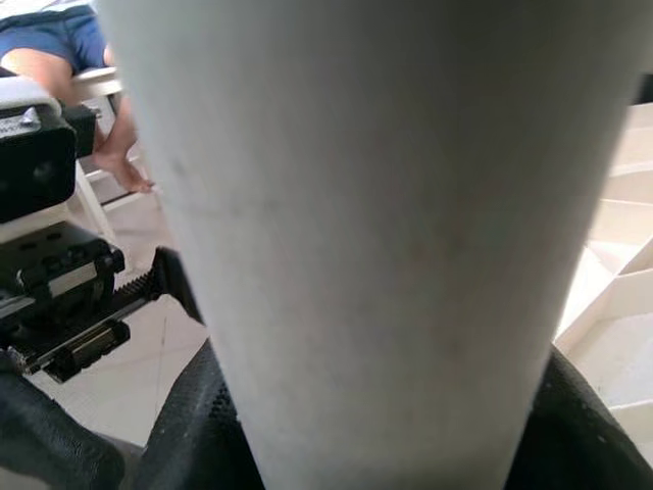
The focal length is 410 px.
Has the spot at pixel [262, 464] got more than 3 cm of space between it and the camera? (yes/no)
Yes
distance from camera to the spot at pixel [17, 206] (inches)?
6.6 in
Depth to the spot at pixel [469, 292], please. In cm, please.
5.1 cm
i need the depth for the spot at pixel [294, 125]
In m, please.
0.042 m
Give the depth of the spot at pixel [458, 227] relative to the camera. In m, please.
0.047 m
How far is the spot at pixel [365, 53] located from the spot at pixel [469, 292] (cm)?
3.0 cm
